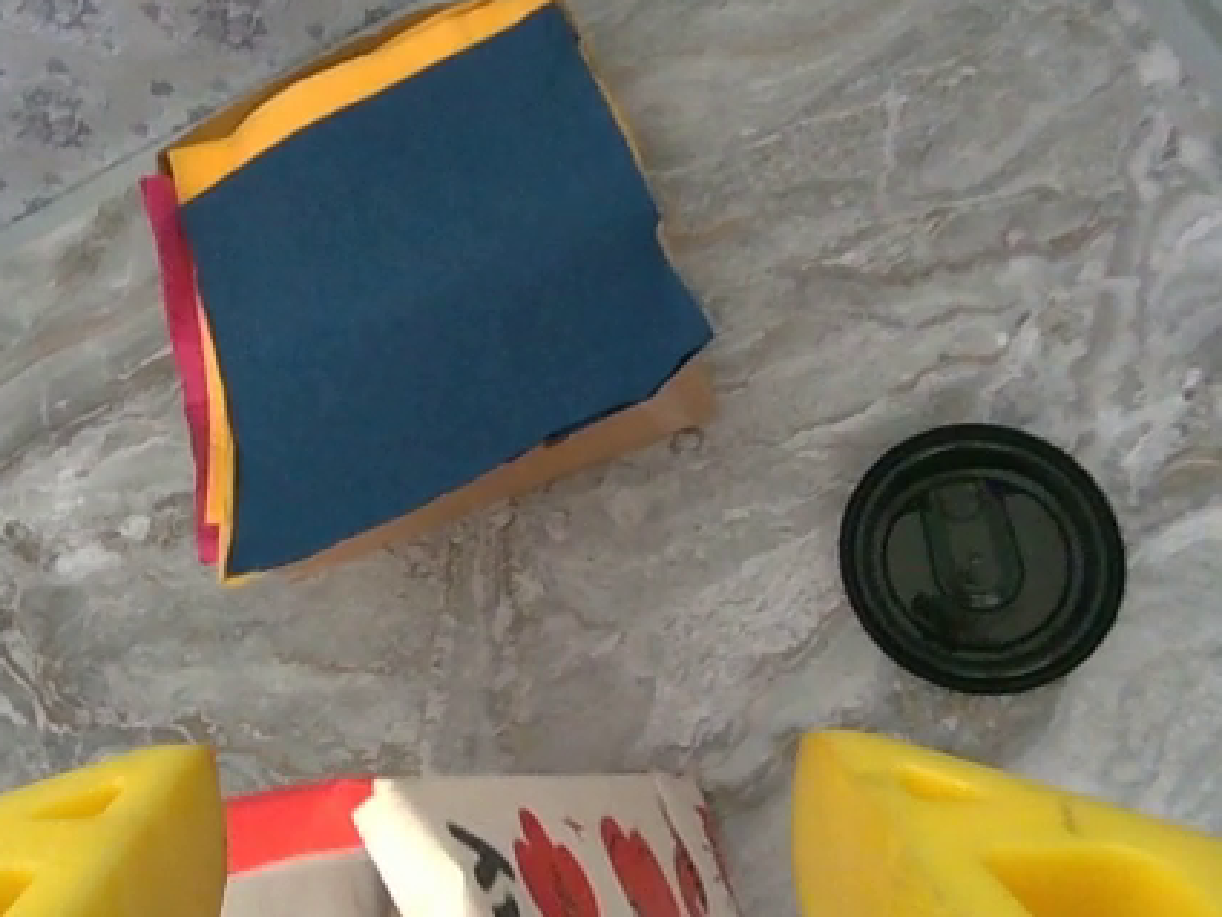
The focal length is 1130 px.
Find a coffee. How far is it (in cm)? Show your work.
Pixel: (981, 559)
Opposite edges: (983, 424), (983, 694)
Size in pixels = 694 - 424 = 270 px
True size ≈ 9.0 cm
Distance from the camera = focal length · true size / size in pixels = 1130 · 9.0 / 270 = 37.7 cm
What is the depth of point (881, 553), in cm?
39.4
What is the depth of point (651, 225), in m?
0.441
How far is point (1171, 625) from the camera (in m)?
0.369
